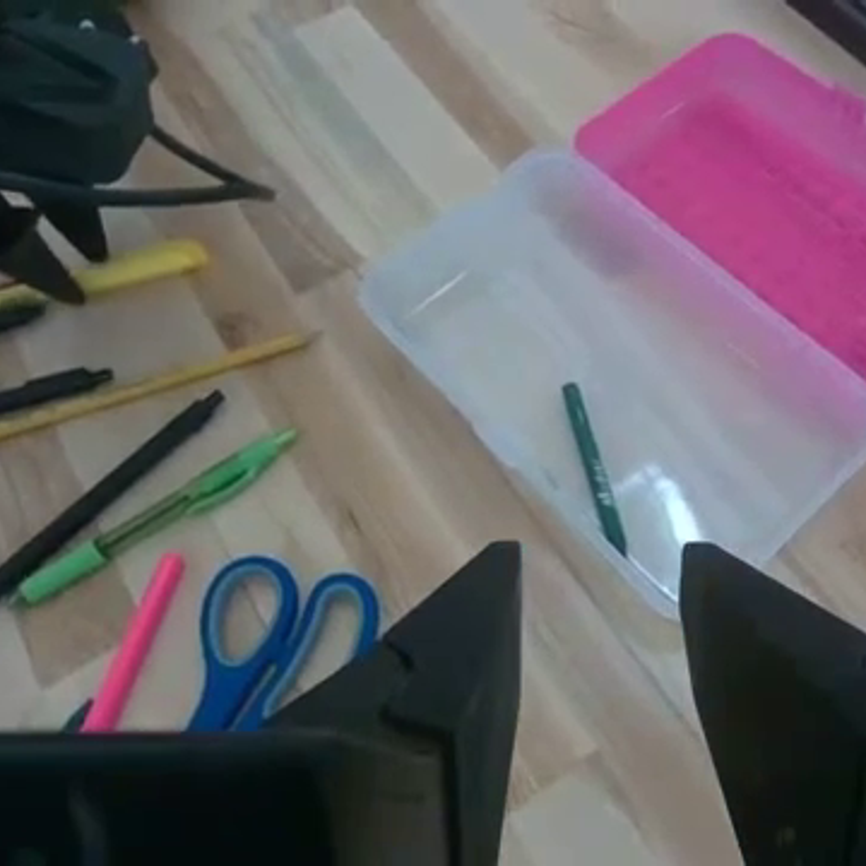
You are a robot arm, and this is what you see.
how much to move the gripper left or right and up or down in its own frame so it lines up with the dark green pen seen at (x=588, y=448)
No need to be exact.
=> Aligning the claw with the dark green pen seen at (x=588, y=448) in the gripper frame takes 2 cm right and 7 cm down.
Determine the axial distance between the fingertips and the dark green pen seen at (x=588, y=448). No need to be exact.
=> The gripper's remaining advance to be level with the dark green pen seen at (x=588, y=448) is 24 cm.
